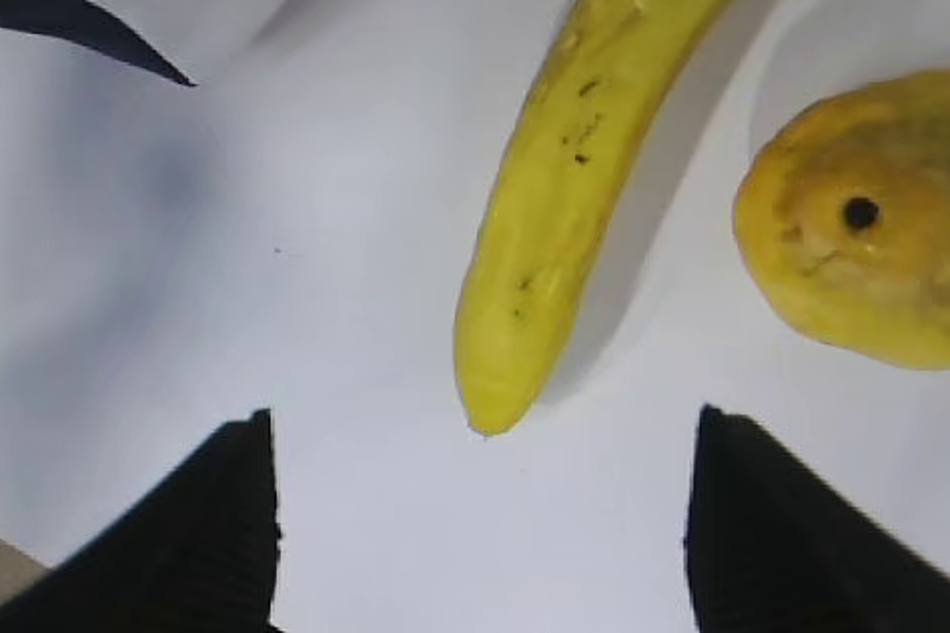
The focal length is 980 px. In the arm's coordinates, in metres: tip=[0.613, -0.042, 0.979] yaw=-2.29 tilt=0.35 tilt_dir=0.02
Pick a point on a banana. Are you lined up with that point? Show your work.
Banana: pixel (636, 23)
Going straight down, the gripper lands at: (604, 274)
Gap right in the image ≈ 0.011 m
Gap up in the image ≈ 0.065 m
Image right, in the arm's axes = (cos(yaw), sin(yaw)) = (cos(-2.29), sin(-2.29)) = (-0.659, -0.752)
Image up, in the arm's axes = (-sin(yaw), cos(yaw)) = (0.752, -0.659)
Move = gap right × image right + gap up × image up = 0.011 × (-0.659, -0.752) + 0.065 × (0.752, -0.659) = (0.042, -0.051) m
New position = tip + move = (0.613, -0.042) + (0.042, -0.051) = (0.655, -0.093) m
Length of the move = √(0.042² + (-0.051)²) = 0.066 m
Lined up (within 0.02 m)? 0.066 ≥ 0.02, so no
